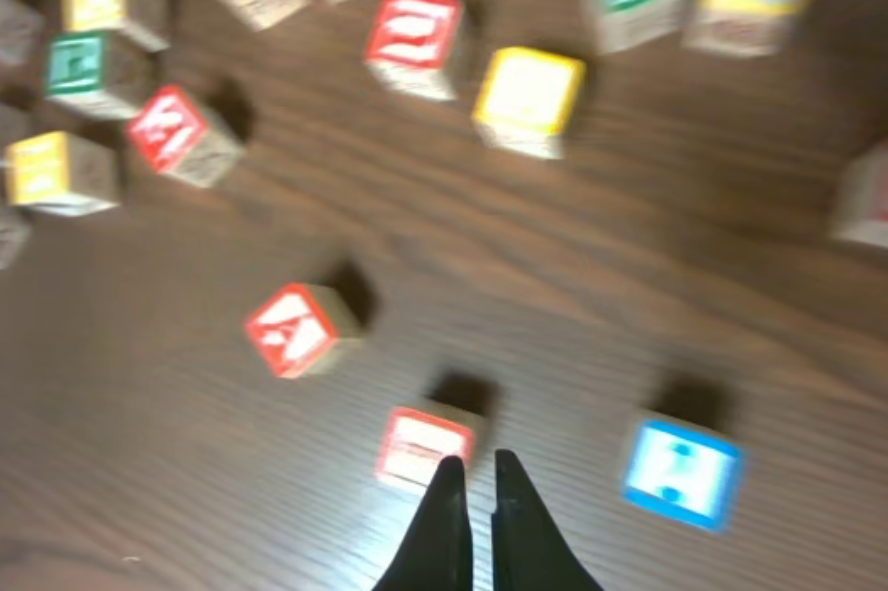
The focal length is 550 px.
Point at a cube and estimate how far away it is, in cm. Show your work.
Position in the image: (534, 77)
Edge pixels: (484, 88), (570, 112)
Size in pixels = sqrt((570 - 484)^2 + (112 - 88)^2) = 89 px
Physical size: about 3.4 cm
Distance = focal length * physical size / size in pixels = 550 * 3.4 / 89 = 21.0 cm
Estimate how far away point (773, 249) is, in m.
0.213
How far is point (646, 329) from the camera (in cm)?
22.2
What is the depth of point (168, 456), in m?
0.267
